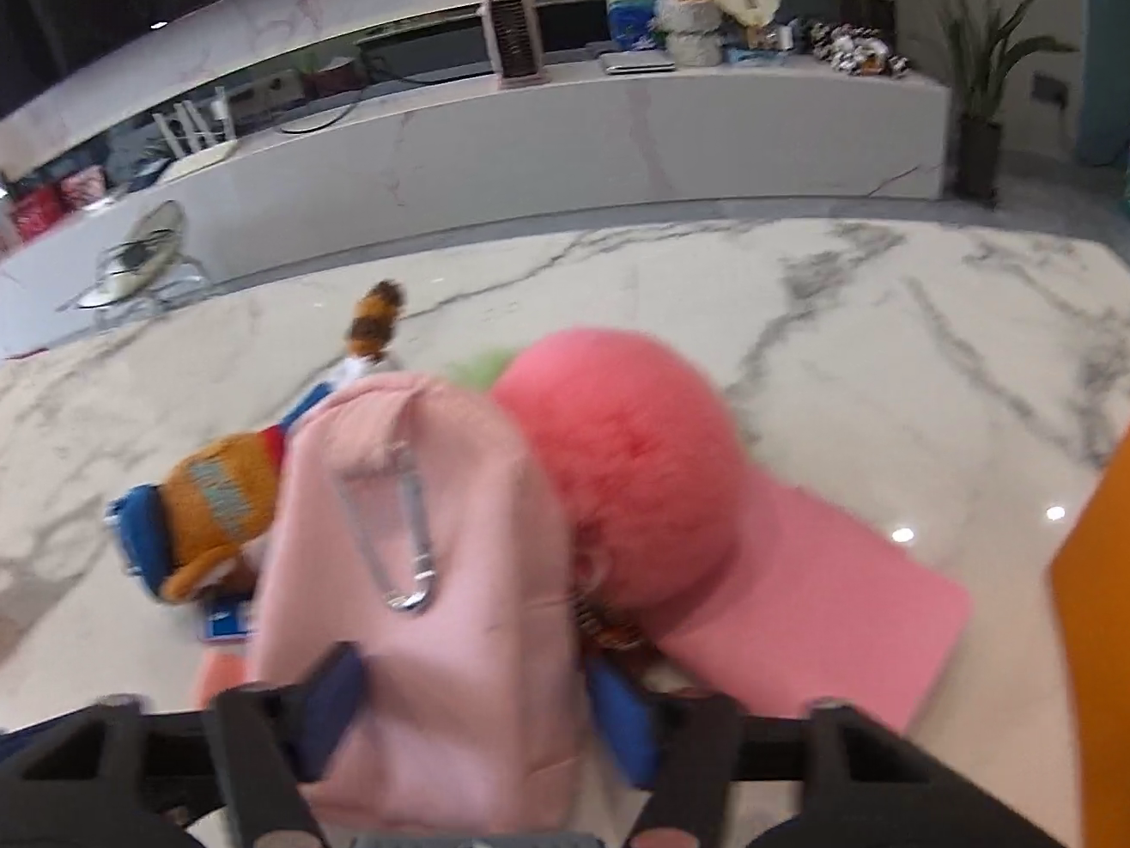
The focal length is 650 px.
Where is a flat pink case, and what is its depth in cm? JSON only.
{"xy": [826, 607], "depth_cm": 17.1}
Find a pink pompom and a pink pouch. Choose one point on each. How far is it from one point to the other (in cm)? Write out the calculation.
Pink pompom: at (617, 462), depth ≈ 15.3 cm
Pink pouch: at (421, 619), depth ≈ 13.6 cm
Offset in the image plane ≈ 5.7 cm
Depth offset = 15.3 − 13.6 = 1.7 cm
Distance = √(offset in the image plane² + depth offset²) = √(5.7² + 1.7²) = 5.9 cm
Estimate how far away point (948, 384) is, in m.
0.246
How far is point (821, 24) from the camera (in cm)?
108.0
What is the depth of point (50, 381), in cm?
44.8
